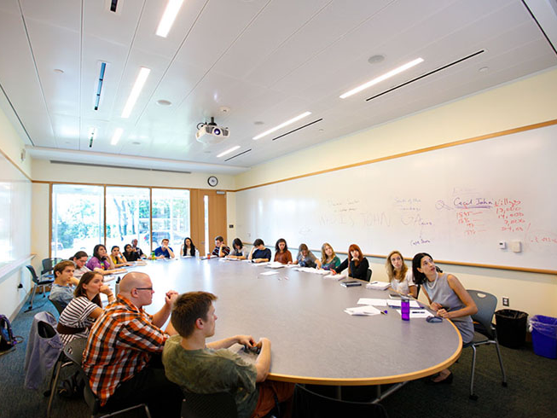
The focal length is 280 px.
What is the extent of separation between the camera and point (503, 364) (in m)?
2.93

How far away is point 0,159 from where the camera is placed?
12.7 feet

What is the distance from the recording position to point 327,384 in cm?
139

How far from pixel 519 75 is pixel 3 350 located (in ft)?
23.6

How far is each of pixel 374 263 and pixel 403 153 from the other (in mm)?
1989

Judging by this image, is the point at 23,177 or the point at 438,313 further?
the point at 23,177

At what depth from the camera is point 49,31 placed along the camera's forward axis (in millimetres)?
2473

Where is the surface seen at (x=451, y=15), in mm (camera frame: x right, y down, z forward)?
(1473, -1642, 2367)

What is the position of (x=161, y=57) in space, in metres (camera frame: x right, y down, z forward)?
(-1.19, -1.55, 2.91)

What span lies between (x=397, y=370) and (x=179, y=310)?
1152 millimetres

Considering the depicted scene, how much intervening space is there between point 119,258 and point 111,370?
483cm

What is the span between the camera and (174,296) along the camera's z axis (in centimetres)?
230

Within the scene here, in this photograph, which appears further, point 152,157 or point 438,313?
point 152,157

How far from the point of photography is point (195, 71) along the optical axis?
317 cm

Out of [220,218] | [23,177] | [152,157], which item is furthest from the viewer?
[220,218]

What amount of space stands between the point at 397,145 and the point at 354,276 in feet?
7.81

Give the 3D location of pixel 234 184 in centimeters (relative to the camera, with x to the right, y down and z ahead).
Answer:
(-149, -83, 971)

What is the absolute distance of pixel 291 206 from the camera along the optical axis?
7112 mm

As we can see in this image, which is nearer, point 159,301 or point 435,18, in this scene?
point 435,18

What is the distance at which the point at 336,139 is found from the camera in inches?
232

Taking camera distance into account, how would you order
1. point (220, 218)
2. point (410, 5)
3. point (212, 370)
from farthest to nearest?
point (220, 218)
point (410, 5)
point (212, 370)

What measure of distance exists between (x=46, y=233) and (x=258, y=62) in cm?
698

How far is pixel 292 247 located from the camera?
7131mm
